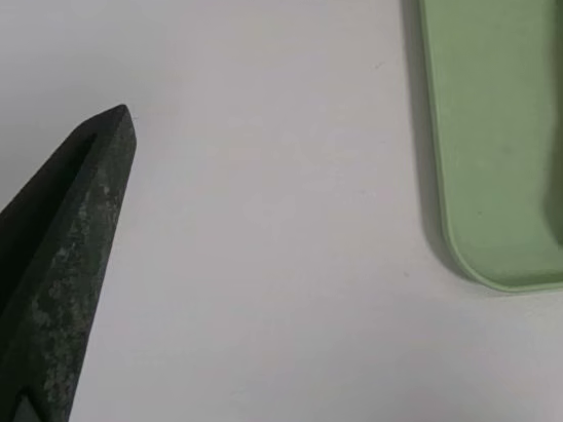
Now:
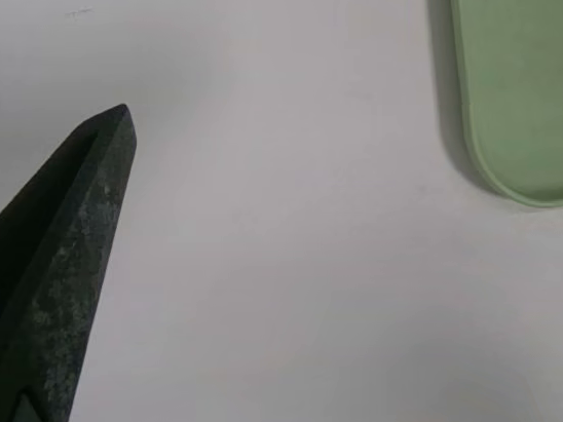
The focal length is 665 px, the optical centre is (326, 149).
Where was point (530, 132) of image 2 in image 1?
[499, 227]
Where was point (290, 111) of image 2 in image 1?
[292, 204]
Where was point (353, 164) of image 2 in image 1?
[345, 251]
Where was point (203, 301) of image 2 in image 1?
[212, 366]
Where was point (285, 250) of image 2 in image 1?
[284, 323]
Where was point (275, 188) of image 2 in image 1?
[278, 269]
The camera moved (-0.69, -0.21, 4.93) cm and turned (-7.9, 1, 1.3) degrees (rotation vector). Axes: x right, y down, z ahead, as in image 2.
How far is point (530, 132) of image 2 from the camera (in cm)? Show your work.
Same point in image 1: (499, 227)
Lens distortion: small
With the camera's turn undone = (499, 227) rotated by (7.9, -1, -1.3) degrees = (486, 131)
Parallax in x = 486 - 530 = -44 px
Pixels from centre = 486 - 326 = 160 px
Depth = (focal length * move right - pixels from centre * move ahead) / parallax = (665 * (-0.69) - 160 * 4.93) / (-44) = (-458.85 - 788.8) / (-44) = -1247.65 / (-44) = 28.4 cm
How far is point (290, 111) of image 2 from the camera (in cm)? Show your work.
Same point in image 1: (292, 204)
Lens distortion: small
With the camera's turn undone = (292, 204) rotated by (7.9, -1, -1.3) degrees = (281, 113)
Parallax in x = 281 - 290 = -9 px, too small to triangulate
Depth by eye: about 26.8 cm
